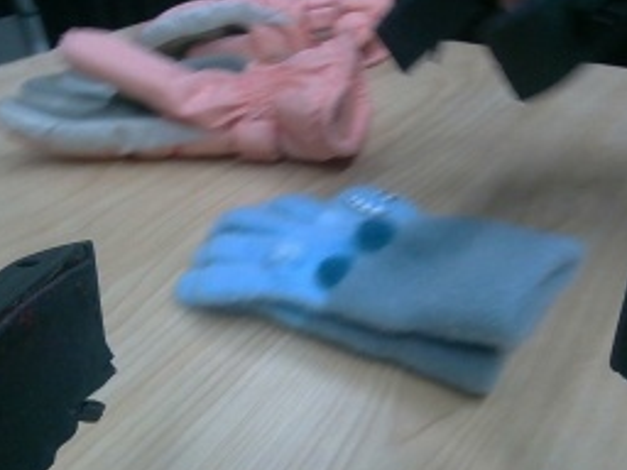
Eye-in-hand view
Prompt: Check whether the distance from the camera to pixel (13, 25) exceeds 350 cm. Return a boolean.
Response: false

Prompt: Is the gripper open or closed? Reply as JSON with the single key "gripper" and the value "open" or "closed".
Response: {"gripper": "open"}

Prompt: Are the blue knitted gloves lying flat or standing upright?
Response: Lying flat

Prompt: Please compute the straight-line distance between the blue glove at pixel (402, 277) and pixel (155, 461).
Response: 9 cm

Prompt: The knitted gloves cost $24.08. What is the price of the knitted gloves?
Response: $24.08

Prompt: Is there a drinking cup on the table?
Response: No

